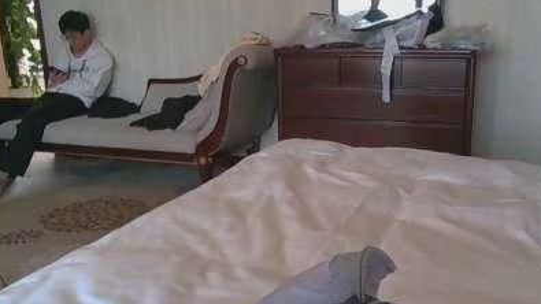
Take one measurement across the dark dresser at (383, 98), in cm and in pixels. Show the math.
Real span ≈ 113.9 cm
Edge pixels: (279, 94), (472, 102)
Span in the image = sqrt((472 - 279)^2 + (102 - 94)^2) = 193 px
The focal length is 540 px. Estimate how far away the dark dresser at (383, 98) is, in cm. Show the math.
Depth = focal length * real span / span in the image = 540 * 113.9 / 193 = 318.7 cm
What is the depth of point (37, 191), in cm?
345.1
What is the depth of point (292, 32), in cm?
331.7
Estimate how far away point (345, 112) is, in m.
3.182
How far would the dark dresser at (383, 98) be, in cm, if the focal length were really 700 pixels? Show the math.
Depth = focal length * real span / span in the image = 700 * 113.9 / 193 = 413.1 cm
